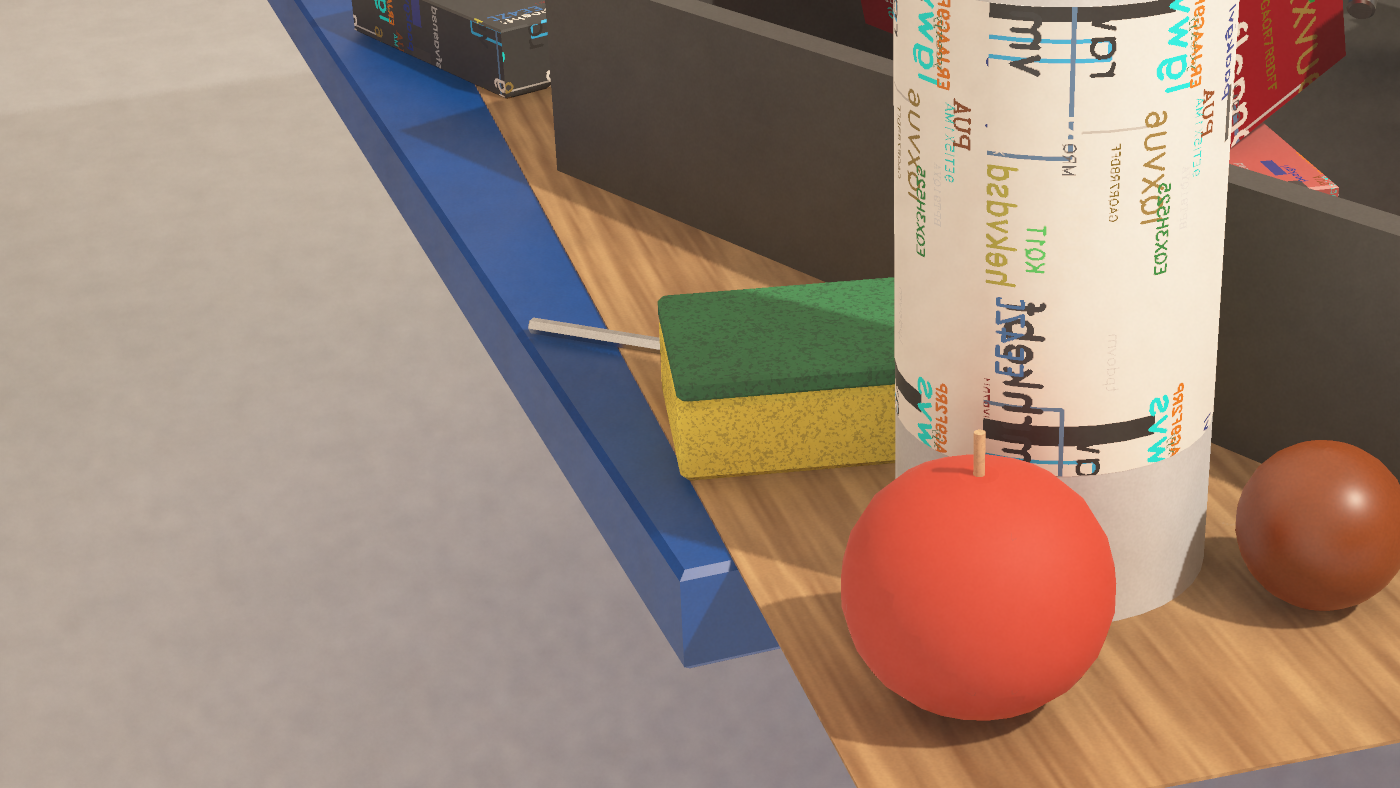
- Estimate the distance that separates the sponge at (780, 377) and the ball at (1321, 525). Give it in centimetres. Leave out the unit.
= 14.9
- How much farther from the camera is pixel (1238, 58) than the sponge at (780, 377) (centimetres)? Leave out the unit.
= 11.5
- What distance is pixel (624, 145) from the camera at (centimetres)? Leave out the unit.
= 79.9
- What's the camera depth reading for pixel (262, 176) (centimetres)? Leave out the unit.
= 265.6
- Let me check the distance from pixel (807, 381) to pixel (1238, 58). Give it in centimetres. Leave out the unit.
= 20.6
